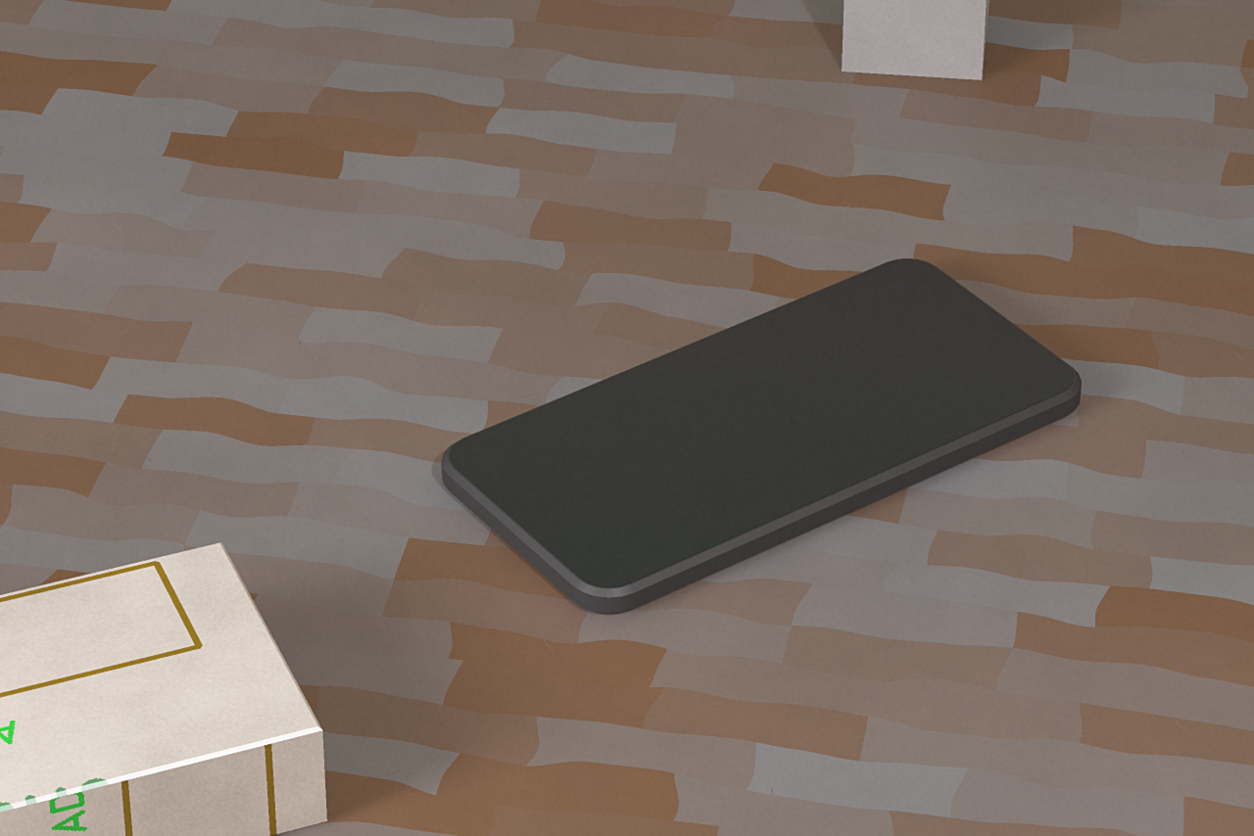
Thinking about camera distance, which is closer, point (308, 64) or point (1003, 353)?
point (1003, 353)

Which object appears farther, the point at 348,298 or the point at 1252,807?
the point at 348,298

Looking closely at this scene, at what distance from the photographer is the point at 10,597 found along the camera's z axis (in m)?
1.08

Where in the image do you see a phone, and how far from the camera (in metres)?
(757, 434), 1.171 metres

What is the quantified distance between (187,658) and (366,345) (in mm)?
172

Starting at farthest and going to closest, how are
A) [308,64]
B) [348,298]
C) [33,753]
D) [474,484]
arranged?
[308,64] > [348,298] > [474,484] > [33,753]

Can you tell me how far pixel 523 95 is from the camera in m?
1.32

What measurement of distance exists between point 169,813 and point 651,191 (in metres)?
0.30

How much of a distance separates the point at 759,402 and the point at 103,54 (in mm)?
261

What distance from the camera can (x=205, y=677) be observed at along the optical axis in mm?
1060

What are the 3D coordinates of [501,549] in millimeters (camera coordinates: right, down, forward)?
(-31, 33, 1146)

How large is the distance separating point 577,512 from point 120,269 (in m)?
0.17

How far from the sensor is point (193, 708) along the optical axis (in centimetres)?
105.1

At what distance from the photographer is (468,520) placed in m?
1.16

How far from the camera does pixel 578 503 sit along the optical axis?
1.15 meters

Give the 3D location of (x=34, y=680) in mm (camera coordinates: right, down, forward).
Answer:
(-137, 61, 1059)

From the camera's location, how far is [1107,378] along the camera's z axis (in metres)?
1.21

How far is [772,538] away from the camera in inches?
44.99
